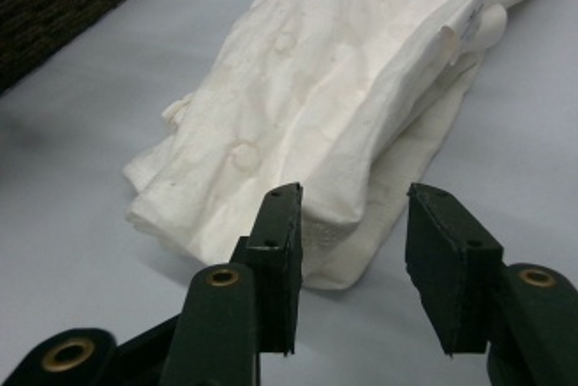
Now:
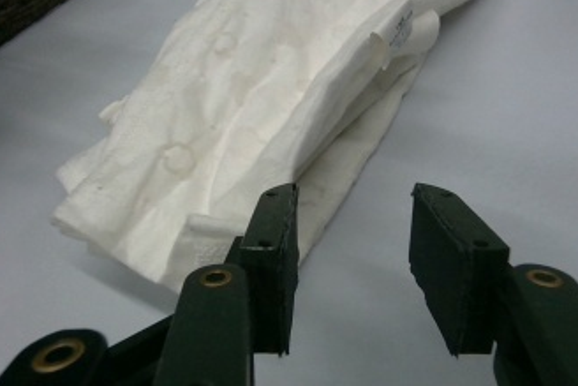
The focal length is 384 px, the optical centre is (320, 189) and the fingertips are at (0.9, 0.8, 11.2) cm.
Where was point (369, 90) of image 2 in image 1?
[432, 88]
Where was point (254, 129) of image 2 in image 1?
[318, 127]
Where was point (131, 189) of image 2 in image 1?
[202, 186]
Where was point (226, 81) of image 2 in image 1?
[287, 80]
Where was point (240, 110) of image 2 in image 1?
[302, 108]
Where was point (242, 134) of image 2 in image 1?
[306, 132]
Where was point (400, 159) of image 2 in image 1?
[465, 159]
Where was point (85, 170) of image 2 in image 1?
[153, 167]
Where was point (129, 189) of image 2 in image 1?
[200, 186]
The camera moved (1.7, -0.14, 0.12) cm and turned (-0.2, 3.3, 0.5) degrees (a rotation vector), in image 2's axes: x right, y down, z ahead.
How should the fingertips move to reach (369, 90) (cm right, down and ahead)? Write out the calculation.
Same point in image 1: (432, 88)
Lens distortion: small
Without the rotation = (432, 88) rotated by (0.2, -3.3, -0.5) degrees = (408, 87)
Shift in x = 408 − 369 = 39 px
Pixels from centre = 408 − 320 = 88 px
Depth = (focal length × move right − pixels from centre × move ahead) ÷ shift = (384 × 1.7 − 88 × 0.12) ÷ 39 = (652.8 − 10.56) ÷ 39 = 642.24 ÷ 39 = 16.5 cm
Right of the camera = (x − centre x) × depth ÷ focal length = (369 − 320) × 16.5 ÷ 384 = 2.1 cm
Down from the camera = (y − centre y) × depth ÷ focal length = (90 − 189) × 16.5 ÷ 384 = -4.3 cm
Offset = (right, down, depth) − fingertips = (2.1, -4.3, 16.5) − (0.9, 0.8, 11.2) = (1.2, -5.1, 5.3) cm
If I closed now, would that point be between the fingertips? no
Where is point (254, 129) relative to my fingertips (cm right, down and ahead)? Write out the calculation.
Same point in image 1: (318, 127)
Lens distortion: small
Without the rotation = (318, 127) rotated by (0.2, -3.3, -0.5) degrees = (295, 126)
Shift in x = 295 − 254 = 41 px
Pixels from centre = 295 − 320 = -25 px
Depth = (focal length × move right − pixels from centre × move ahead) ÷ shift = (384 × 1.7 − (-25) × 0.12) ÷ 41 = (652.8 − (-3)) ÷ 41 = 655.8 ÷ 41 = 16.0 cm
Right of the camera = (x − centre x) × depth ÷ focal length = (254 − 320) × 16.0 ÷ 384 = -2.8 cm
Down from the camera = (y − centre y) × depth ÷ focal length = (129 − 189) × 16.0 ÷ 384 = -2.5 cm
Offset = (right, down, depth) − fingertips = (-2.8, -2.5, 16.0) − (0.9, 0.8, 11.2) = (-3.7, -3.3, 4.8) cm
If I closed now, would that point be between the fingertips? no
